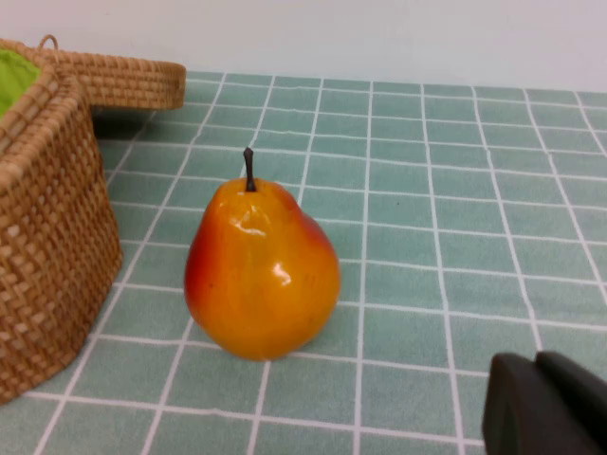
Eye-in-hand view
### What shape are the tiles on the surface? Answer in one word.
Rectangular

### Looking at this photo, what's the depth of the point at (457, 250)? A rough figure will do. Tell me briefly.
About 0.41 meters from the camera.

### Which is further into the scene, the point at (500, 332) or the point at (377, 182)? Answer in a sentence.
My answer is the point at (377, 182).

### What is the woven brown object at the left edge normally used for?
Holding or carrying things

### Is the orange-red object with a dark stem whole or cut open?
Whole

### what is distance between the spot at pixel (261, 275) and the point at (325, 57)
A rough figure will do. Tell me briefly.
About 0.35 meters.

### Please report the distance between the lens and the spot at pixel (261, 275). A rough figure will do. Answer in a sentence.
The camera is 0.28 meters from the spot at pixel (261, 275).

